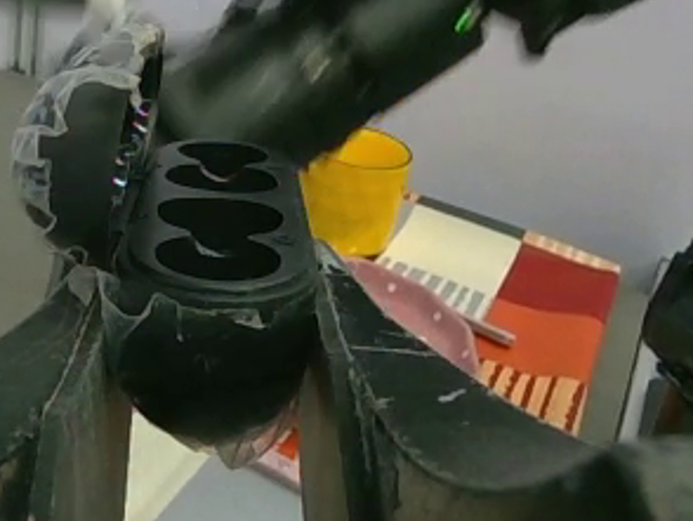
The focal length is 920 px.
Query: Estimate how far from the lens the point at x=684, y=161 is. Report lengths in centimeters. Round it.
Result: 84 cm
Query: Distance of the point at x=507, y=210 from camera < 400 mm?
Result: no
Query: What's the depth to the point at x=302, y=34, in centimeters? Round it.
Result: 30 cm
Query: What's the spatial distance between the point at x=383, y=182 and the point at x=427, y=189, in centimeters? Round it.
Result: 20 cm
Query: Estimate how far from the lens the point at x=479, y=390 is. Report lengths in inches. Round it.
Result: 4 in
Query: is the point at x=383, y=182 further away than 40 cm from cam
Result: yes
